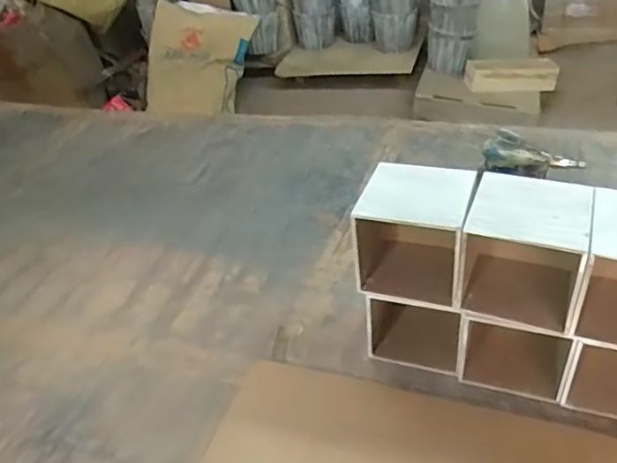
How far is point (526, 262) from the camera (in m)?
0.519
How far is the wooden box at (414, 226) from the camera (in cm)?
61.3
